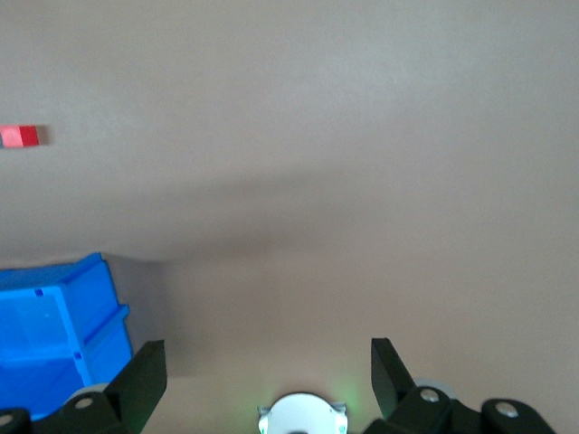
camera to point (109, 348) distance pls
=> Point (109, 348) appears at a camera distance of 643 millimetres.
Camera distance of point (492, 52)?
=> Point (492, 52) lies at roughly 535 millimetres from the camera.
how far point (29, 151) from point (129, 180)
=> The distance separating point (29, 151) and point (129, 180) is roughly 190 millimetres.
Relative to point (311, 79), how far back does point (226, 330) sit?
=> With point (311, 79) set to zero depth, point (226, 330) sits at 136 millimetres.
